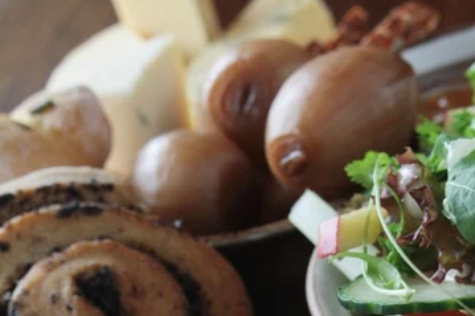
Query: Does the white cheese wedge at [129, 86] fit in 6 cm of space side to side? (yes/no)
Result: Yes
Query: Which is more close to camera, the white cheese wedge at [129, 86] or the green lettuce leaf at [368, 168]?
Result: The green lettuce leaf
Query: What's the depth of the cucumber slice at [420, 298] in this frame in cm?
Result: 37.5 cm
